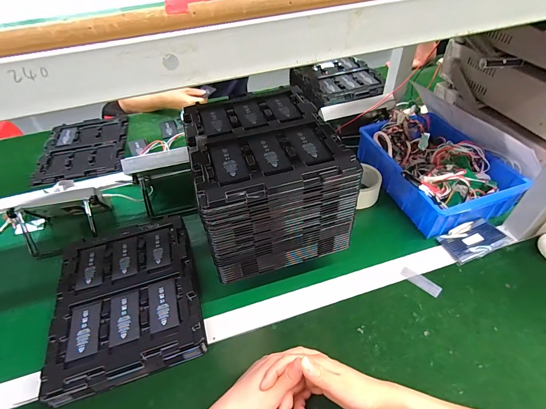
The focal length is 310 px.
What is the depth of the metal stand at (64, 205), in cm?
63.8
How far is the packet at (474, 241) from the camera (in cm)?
57.9
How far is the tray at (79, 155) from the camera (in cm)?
87.2
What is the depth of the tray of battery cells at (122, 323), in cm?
52.3
